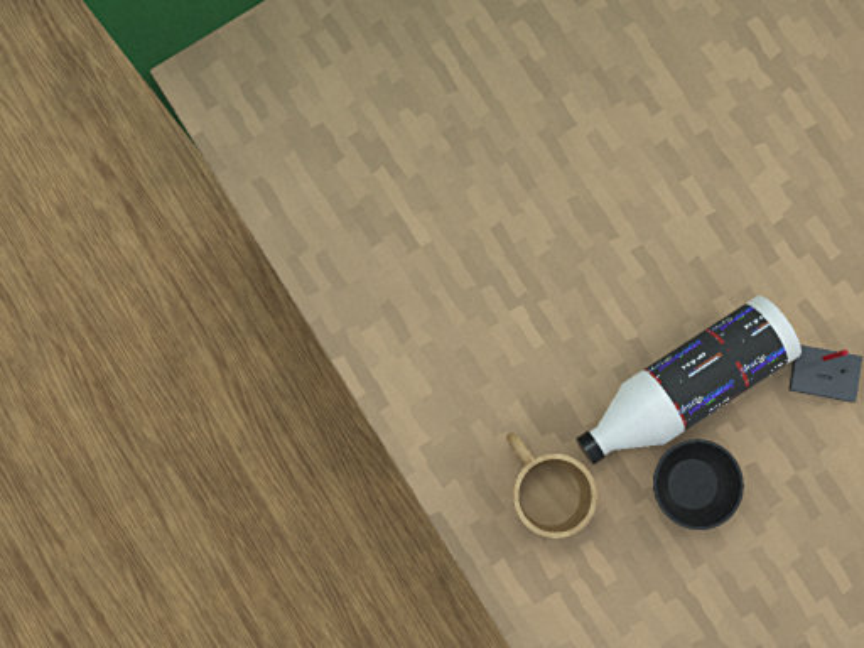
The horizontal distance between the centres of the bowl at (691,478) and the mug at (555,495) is 14 cm.
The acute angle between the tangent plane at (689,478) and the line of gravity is 90°.
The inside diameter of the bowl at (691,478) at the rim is 8 cm.
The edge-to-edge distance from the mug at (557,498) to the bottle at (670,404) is 1 cm.
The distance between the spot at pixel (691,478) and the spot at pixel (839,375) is 17 cm.
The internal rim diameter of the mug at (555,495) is 7 cm.
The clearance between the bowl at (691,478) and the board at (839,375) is 9 cm.
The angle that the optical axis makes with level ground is 83°.
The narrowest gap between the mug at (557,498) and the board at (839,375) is 22 cm.
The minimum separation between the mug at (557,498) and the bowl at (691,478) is 6 cm.
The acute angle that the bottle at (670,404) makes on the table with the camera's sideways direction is 33°.
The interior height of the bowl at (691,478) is 3 cm.
